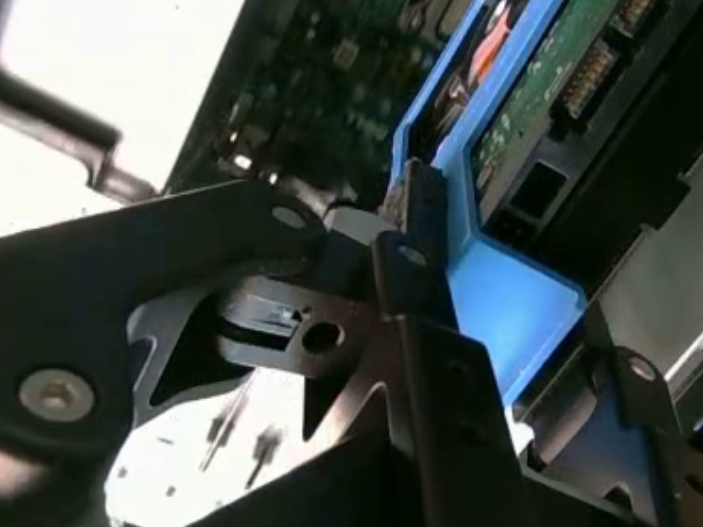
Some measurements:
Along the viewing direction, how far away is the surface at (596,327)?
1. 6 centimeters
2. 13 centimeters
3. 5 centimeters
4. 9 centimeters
2

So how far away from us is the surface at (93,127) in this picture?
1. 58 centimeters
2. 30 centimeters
2

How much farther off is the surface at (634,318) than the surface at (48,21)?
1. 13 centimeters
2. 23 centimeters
1

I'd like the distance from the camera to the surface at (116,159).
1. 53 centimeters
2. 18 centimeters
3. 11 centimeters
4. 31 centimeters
4

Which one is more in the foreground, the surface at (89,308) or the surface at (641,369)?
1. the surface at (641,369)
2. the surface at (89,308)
2

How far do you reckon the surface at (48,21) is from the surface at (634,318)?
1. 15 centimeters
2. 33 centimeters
2

